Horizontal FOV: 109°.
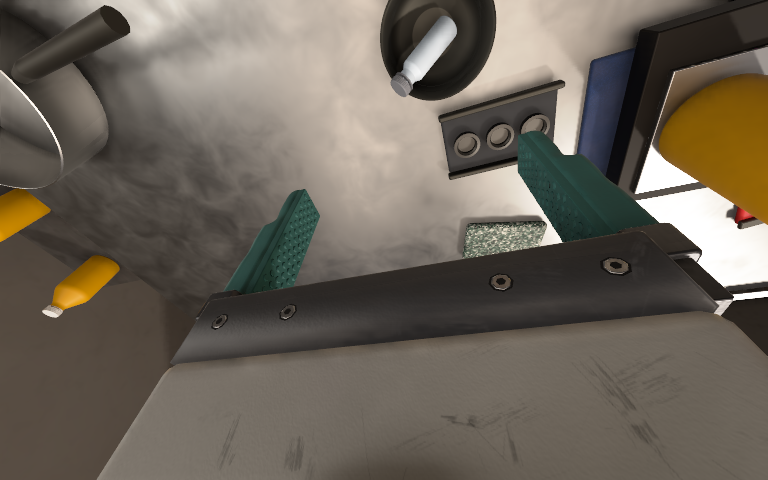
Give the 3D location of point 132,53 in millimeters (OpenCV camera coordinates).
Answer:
(-326, -242, 361)

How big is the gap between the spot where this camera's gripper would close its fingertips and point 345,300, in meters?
0.10

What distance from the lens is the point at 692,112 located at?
0.30m

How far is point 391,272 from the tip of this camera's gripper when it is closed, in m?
0.09

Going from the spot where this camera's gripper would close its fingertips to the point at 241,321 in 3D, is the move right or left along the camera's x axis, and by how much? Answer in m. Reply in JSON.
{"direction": "left", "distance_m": 0.049}

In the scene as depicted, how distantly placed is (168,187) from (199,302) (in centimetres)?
36.1

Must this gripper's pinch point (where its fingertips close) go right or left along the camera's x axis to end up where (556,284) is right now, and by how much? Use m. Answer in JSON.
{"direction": "right", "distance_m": 0.021}

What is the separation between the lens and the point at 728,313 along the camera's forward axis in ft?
6.03

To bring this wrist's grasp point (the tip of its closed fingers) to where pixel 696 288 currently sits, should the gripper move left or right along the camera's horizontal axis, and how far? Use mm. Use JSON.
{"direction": "right", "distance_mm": 40}

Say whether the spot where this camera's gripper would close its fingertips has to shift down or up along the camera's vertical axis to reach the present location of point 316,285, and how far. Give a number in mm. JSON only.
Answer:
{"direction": "down", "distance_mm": 44}

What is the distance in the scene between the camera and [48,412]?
112.9 cm

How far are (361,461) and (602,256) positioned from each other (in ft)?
0.19

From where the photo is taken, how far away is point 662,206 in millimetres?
467

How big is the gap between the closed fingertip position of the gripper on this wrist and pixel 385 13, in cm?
23.7

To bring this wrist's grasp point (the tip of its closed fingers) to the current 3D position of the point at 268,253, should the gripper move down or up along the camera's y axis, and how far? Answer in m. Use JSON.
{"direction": "down", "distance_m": 0.038}

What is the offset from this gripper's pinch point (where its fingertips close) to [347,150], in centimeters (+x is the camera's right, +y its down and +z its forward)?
(-6.9, -10.7, 28.3)

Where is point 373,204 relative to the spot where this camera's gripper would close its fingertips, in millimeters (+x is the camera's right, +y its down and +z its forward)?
(-31, -31, 347)

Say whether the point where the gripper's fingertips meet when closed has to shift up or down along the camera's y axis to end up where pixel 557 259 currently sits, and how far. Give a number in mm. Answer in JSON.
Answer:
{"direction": "down", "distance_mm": 36}

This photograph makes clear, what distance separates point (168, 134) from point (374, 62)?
1.103 feet

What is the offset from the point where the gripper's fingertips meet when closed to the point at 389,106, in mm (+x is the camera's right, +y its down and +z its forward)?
(-4, -153, 238)
